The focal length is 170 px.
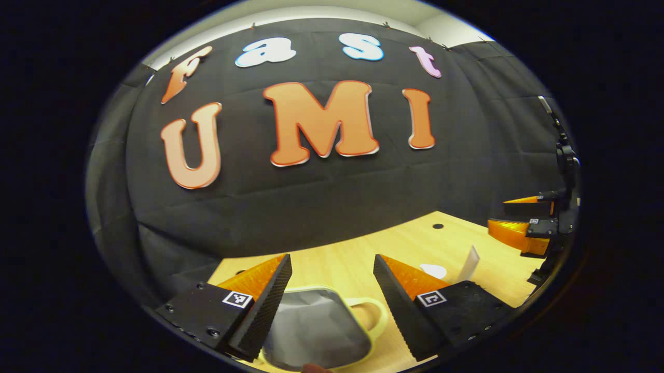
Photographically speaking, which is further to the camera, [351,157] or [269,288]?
[351,157]

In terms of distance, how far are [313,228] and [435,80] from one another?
3.199ft

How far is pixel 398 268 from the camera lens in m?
0.105

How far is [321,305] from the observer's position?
30.0cm

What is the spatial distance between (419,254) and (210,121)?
806 mm

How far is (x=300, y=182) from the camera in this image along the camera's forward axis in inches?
20.21

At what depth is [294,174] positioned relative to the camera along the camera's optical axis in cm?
50.1

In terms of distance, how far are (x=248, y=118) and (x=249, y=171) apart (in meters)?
0.185

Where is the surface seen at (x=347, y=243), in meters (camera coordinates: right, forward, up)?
(0.061, 0.609, -0.246)

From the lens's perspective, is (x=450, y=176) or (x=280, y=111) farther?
(x=450, y=176)

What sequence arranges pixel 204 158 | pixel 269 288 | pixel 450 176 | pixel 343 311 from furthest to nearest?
pixel 450 176 → pixel 204 158 → pixel 343 311 → pixel 269 288

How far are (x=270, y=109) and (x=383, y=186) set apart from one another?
49.7 cm

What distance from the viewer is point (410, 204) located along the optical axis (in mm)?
677

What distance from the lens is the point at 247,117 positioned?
1.314 feet

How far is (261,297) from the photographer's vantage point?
6.8cm

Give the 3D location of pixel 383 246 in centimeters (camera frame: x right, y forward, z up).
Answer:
(18.4, 53.4, -23.9)

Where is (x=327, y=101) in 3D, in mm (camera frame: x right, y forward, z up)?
(-13, 448, 306)

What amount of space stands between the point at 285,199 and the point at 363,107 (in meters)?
0.435

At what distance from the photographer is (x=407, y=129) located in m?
0.556

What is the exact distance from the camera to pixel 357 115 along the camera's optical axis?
48.7 cm

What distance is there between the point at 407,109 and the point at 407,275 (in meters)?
0.657

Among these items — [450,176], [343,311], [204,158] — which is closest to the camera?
[343,311]

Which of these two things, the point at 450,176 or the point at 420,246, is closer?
the point at 420,246
